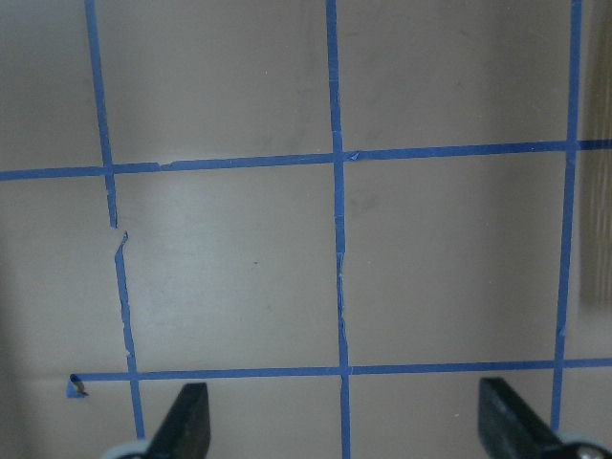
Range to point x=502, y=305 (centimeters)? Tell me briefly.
Around 48.6 cm.
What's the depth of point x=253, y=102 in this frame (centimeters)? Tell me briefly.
Its depth is about 45.8 cm.
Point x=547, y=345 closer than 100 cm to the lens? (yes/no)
Yes
